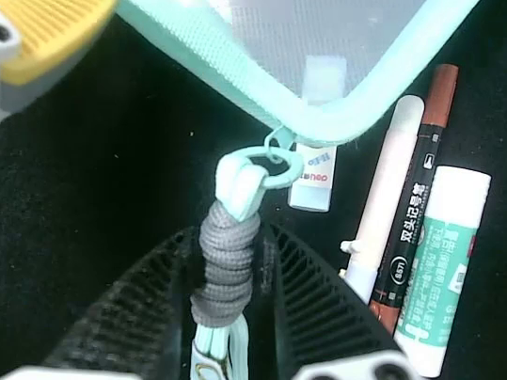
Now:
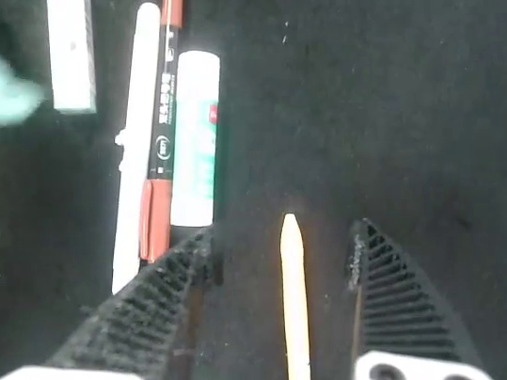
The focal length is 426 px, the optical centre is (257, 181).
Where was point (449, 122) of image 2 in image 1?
out of view
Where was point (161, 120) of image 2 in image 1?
[403, 237]
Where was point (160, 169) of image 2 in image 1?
[392, 295]
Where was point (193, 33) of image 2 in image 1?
[450, 132]
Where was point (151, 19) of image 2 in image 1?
[412, 115]
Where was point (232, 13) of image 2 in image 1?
[504, 115]
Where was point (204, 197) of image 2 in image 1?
[439, 343]
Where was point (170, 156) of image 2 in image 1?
[404, 282]
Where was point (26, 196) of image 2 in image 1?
hidden
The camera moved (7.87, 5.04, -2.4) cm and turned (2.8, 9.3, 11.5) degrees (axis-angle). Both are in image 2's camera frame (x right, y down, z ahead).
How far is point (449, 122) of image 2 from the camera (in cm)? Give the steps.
Match in image 1: out of view, so can't triangulate
Estimated depth ≈ 22.8 cm
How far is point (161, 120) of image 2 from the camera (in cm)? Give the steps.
Match in image 1: (403, 237)
Lens distortion: small
With the camera's turn undone = (403, 237) rotated by (-2.8, -9.3, -11.5) degrees = (340, 233)
Disparity in x = 340 − 161 = 179 px
Pixels from centre = 340 − 257 = 83 px
Depth = (focal length × move right − pixels from centre × move ahead) / disparity = (426 × 7.87 − 83 × (-2.4)) / 179 = (3352.62 − (-199.2)) / 179 = 3551.82 / 179 = 19.8 cm
